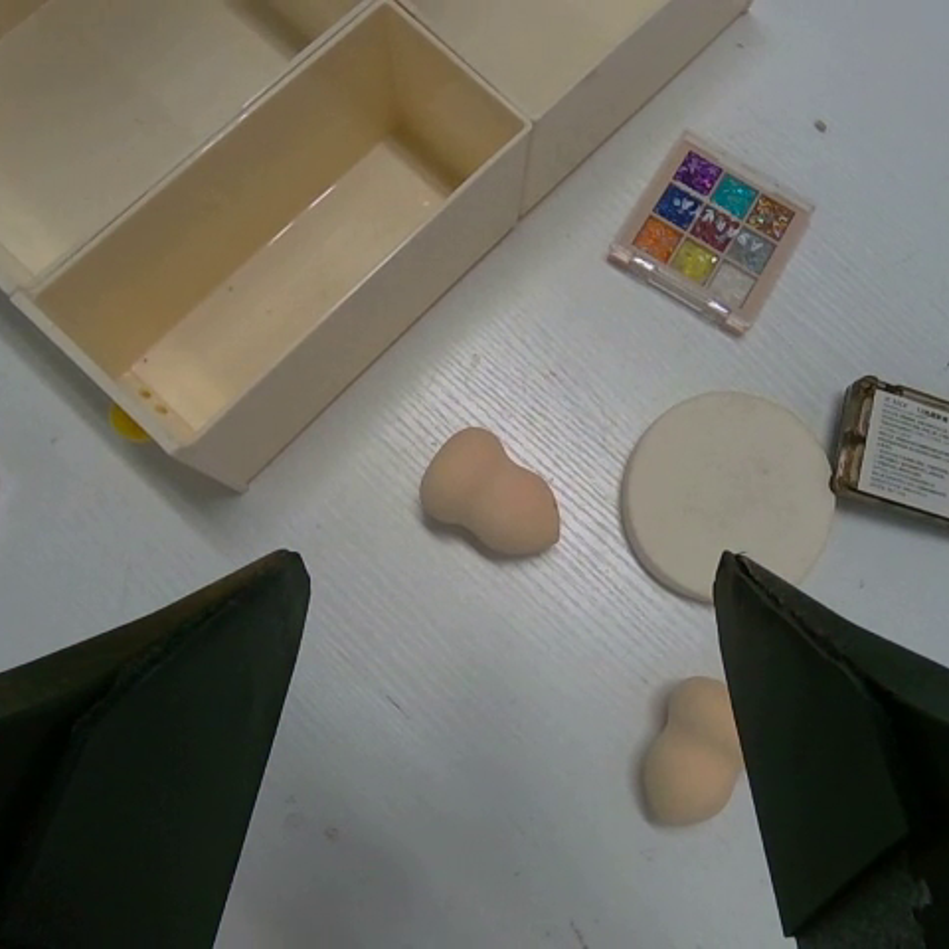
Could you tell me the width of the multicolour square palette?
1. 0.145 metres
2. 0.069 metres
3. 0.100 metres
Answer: 2.
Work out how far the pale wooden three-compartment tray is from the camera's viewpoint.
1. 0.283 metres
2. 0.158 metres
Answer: 1.
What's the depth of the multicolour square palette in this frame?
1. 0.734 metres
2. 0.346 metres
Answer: 2.
